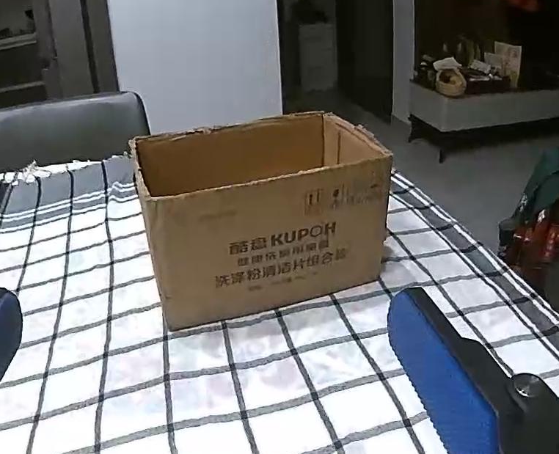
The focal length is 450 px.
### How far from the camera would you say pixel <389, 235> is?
57.2 centimetres.

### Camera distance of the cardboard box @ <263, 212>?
39.0 centimetres.

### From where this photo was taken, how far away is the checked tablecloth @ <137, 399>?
35.8 centimetres.

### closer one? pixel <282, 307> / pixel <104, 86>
Pixel <282, 307>.

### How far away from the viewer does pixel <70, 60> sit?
149.1 centimetres.

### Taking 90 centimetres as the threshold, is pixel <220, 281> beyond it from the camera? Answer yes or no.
No.

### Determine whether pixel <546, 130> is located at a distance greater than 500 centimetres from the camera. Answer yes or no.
No.

